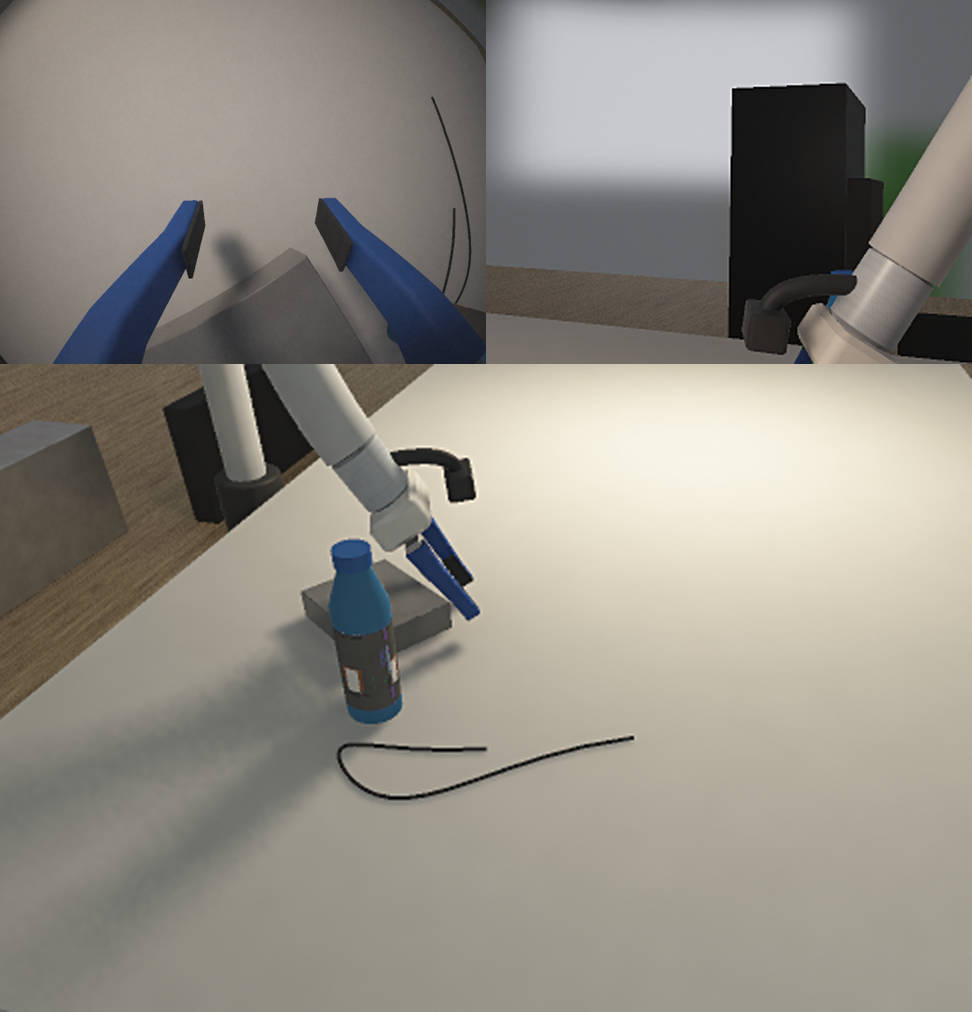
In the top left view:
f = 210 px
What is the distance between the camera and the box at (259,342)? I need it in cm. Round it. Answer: around 8 cm
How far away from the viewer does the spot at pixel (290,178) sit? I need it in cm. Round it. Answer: around 13 cm
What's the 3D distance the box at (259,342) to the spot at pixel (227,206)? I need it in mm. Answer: around 80 mm
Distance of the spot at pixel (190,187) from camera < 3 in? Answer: no
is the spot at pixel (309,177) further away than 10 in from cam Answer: no
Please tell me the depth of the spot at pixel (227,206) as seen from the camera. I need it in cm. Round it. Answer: around 13 cm
